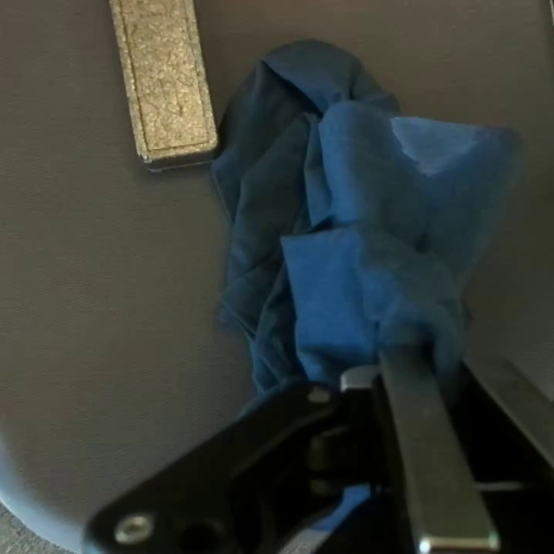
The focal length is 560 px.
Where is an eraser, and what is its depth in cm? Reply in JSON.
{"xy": [167, 77], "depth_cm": 34.8}
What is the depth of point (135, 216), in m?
0.367
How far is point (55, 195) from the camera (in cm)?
35.7
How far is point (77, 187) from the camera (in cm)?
35.9
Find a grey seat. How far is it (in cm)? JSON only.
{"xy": [70, 268], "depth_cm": 36.2}
